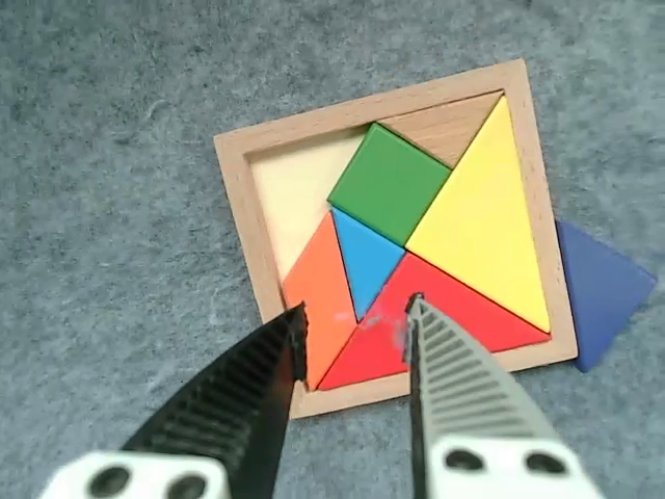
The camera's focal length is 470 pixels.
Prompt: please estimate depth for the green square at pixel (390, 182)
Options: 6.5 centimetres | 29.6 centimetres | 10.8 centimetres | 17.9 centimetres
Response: 17.9 centimetres

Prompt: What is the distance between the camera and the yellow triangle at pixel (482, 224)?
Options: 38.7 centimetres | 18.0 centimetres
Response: 18.0 centimetres

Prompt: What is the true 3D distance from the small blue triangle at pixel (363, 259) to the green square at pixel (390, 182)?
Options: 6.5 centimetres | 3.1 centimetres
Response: 3.1 centimetres

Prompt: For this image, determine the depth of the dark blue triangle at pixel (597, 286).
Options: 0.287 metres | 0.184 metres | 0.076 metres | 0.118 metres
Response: 0.184 metres

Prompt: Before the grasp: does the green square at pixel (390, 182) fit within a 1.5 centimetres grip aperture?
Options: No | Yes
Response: No

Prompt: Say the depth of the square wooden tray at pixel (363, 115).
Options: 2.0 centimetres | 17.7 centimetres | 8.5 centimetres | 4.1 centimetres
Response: 17.7 centimetres

